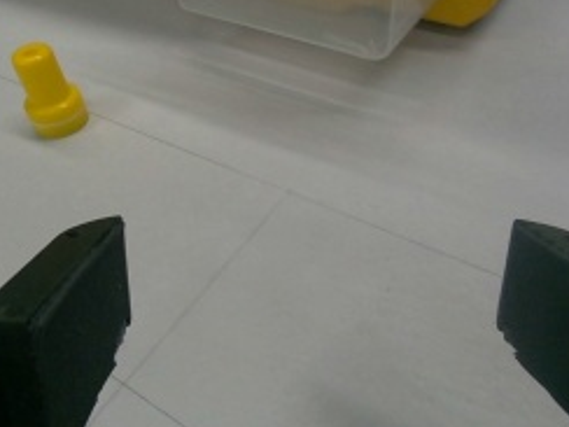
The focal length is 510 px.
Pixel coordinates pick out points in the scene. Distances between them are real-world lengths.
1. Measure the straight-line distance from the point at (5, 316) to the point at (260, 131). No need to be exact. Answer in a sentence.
A string stretched from the point at (5, 316) to the point at (260, 131) would measure 0.17 m.
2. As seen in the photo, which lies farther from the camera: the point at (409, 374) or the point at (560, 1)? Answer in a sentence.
Of the point at (409, 374) and the point at (560, 1), the more distant from the viewpoint is the point at (560, 1).
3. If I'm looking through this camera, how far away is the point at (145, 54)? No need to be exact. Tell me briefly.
The camera depth at the point at (145, 54) is 0.28 m.
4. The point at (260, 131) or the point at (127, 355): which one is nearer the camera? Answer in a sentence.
Of the point at (260, 131) and the point at (127, 355), the one in front from the camera's view is the point at (127, 355).
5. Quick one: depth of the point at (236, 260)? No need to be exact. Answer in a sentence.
From where the picture was taken, the point at (236, 260) is about 0.18 m away.
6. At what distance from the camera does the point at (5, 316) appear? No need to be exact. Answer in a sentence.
The picture puts the point at (5, 316) at a depth of 0.06 m.
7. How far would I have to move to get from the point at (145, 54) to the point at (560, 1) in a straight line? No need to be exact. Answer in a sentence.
The Euclidean distance from the point at (145, 54) to the point at (560, 1) measures 0.23 m.
